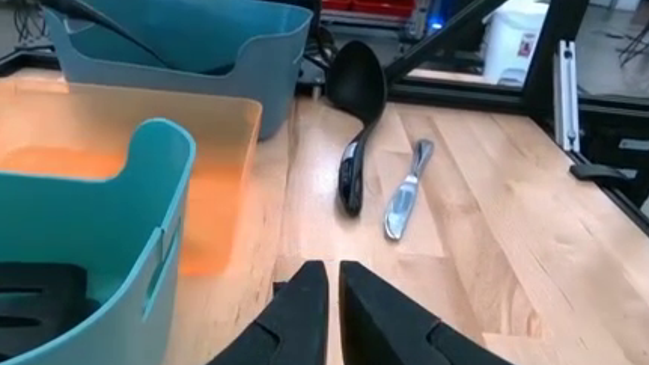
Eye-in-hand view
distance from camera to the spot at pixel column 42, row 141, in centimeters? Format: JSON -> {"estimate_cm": 45.9}
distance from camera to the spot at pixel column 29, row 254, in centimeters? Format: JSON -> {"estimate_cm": 28.8}
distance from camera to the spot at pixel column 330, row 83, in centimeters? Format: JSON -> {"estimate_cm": 65.2}
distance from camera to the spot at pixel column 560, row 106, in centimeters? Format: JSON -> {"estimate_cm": 62.3}
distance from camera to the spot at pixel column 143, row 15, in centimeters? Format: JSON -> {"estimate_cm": 59.6}
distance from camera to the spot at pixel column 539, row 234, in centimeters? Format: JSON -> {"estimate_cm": 43.2}
